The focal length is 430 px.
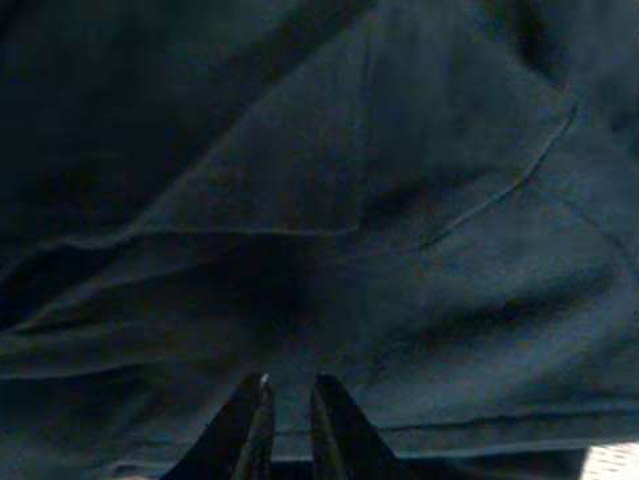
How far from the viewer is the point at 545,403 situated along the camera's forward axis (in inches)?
4.69

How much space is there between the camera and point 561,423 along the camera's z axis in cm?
11.8

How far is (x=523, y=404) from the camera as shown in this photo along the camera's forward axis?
0.12 meters

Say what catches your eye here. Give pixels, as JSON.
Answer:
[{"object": "cloth", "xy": [306, 159]}]

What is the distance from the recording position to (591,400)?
0.12 m

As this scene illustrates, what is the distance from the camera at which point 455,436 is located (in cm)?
11.9

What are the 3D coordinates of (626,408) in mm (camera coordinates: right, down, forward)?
(79, 44, 117)

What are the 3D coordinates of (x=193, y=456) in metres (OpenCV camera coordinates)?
(-0.017, 0.030, 0.058)

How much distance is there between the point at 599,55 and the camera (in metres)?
0.12

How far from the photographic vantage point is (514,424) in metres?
0.12

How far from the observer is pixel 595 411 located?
0.387 feet
